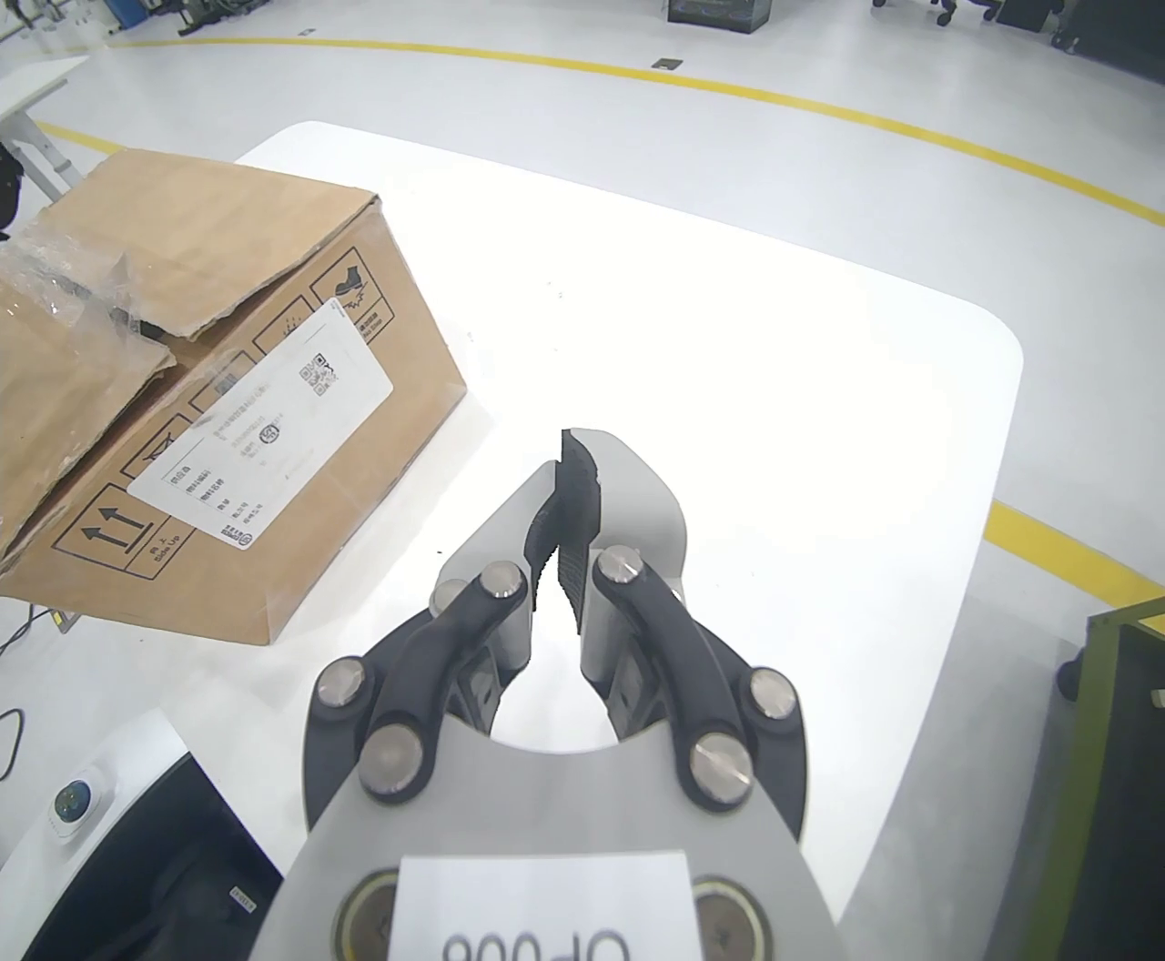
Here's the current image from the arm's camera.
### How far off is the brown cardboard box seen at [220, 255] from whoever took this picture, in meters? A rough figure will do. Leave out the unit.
0.22

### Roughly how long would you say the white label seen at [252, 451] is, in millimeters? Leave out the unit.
129

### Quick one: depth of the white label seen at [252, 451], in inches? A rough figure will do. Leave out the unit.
9

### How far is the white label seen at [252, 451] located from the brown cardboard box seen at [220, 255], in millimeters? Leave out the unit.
104

